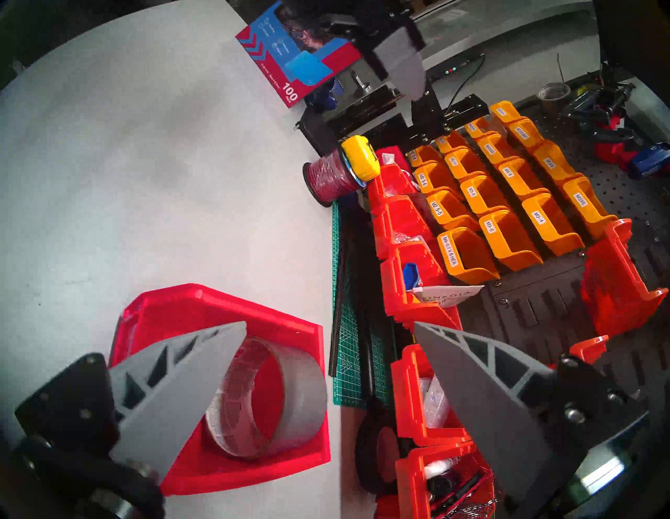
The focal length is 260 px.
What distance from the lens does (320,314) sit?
1.191ft

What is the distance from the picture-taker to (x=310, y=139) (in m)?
0.555

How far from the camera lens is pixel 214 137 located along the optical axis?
30.4cm

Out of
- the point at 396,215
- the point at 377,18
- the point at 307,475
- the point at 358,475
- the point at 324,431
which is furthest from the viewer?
the point at 396,215

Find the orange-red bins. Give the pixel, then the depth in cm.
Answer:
(417, 383), 26.1 cm

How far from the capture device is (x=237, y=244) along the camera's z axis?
0.912 feet

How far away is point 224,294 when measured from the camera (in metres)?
0.154

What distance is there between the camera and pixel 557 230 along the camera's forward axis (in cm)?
38.5

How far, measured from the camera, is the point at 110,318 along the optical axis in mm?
152

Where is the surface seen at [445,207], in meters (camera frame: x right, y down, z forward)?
(0.245, -0.107, 0.527)

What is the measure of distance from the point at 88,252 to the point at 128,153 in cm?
10.1

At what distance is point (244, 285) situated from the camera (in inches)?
10.47

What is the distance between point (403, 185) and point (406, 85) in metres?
0.344

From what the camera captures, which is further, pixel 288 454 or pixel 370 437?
pixel 370 437

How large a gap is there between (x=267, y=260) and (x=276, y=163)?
0.611 feet

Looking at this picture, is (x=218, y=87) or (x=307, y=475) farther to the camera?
(x=218, y=87)

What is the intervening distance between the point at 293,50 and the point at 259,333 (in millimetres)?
521

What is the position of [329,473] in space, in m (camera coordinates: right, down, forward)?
(-0.001, 0.250, 0.262)
